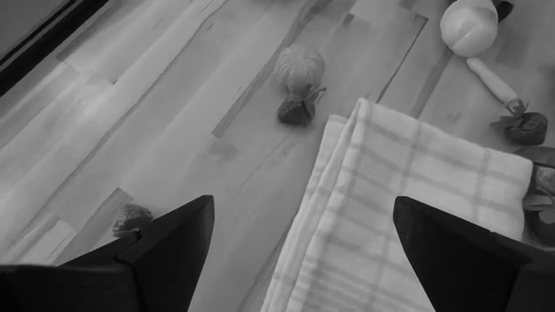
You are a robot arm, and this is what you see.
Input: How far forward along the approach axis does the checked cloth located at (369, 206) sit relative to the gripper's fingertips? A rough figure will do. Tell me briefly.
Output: Looks like 11 centimetres.
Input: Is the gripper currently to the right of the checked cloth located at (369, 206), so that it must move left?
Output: No
